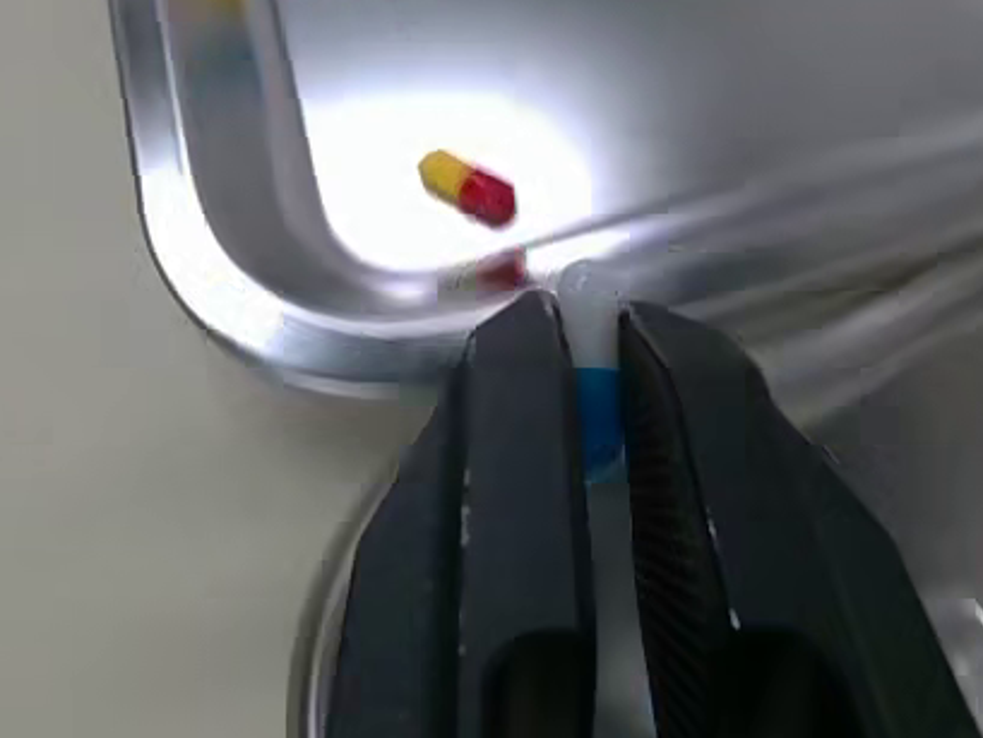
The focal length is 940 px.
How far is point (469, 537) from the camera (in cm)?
6.3
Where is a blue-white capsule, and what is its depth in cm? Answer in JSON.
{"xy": [602, 330], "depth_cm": 10.0}
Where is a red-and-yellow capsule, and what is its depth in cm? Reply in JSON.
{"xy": [457, 181], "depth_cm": 18.8}
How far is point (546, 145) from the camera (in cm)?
19.4
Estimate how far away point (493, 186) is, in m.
0.187
